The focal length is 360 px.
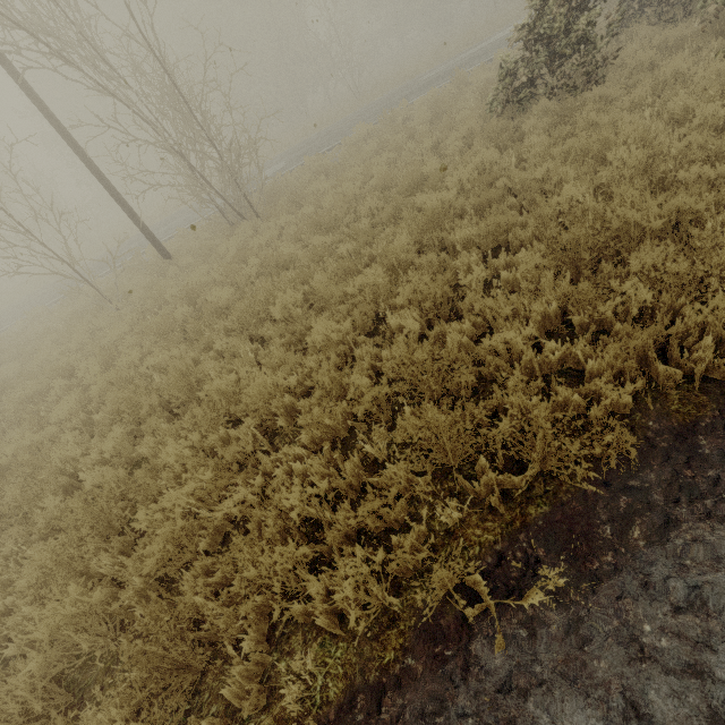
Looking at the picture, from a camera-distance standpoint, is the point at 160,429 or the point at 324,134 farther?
the point at 324,134

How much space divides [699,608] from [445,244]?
17.8 feet

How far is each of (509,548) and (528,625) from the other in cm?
49

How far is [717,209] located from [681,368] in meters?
2.38

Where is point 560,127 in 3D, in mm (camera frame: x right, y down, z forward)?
(3907, -4645, 7164)

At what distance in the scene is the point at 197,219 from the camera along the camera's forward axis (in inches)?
701

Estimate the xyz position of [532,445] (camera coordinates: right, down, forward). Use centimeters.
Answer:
(140, 68, 297)

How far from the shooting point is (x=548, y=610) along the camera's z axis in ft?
8.22

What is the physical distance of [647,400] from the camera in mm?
3191

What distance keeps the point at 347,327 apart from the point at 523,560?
3485mm

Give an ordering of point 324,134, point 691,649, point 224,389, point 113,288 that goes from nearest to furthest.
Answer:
point 691,649
point 224,389
point 113,288
point 324,134

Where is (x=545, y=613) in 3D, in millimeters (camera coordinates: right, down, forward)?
(1262, 1730, 2500)

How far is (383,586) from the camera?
2865mm

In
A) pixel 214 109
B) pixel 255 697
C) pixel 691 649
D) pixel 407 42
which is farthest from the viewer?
pixel 407 42

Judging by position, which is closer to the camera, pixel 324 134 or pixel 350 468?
pixel 350 468

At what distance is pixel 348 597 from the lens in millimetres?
2814

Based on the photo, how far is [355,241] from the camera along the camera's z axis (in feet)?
22.7

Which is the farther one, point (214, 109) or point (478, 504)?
point (214, 109)

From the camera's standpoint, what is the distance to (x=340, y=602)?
2734 mm

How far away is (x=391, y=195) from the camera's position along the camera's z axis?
8.98m

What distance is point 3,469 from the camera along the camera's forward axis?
22.6 feet

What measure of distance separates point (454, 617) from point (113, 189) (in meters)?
13.9

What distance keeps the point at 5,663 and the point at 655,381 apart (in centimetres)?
734
